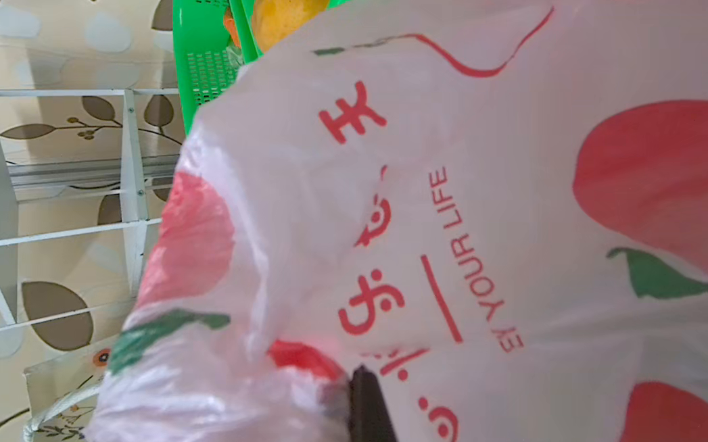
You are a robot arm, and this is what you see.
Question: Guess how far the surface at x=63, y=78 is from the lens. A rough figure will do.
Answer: 70 cm.

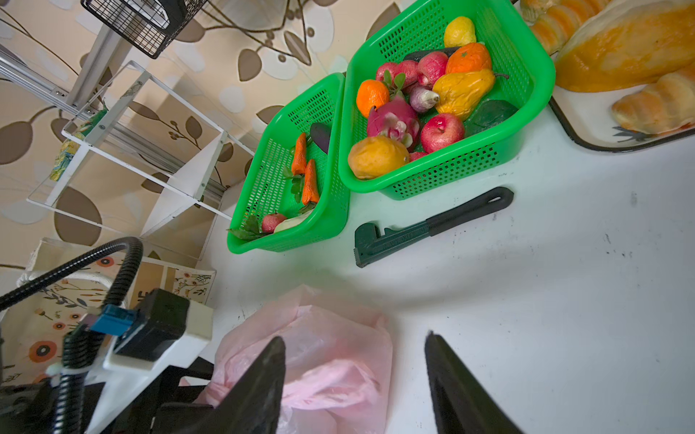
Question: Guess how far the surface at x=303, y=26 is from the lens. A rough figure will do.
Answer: 50 cm.

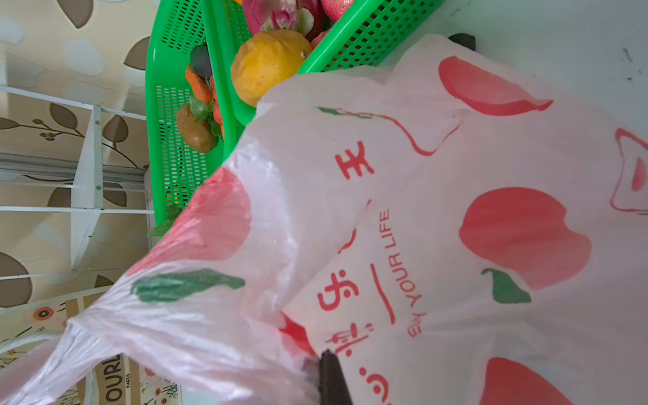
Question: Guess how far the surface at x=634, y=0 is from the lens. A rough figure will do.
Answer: 18 cm.

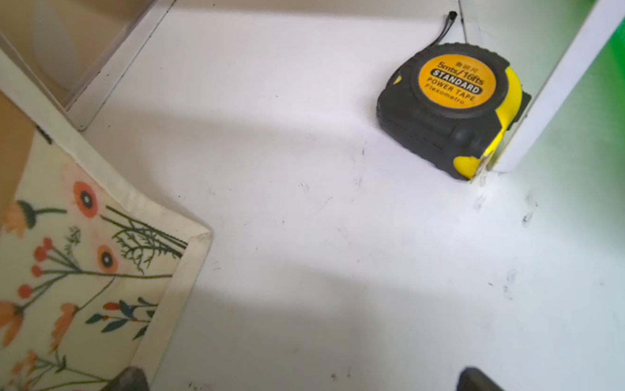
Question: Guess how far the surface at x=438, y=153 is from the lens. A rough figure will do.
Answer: 19 cm.

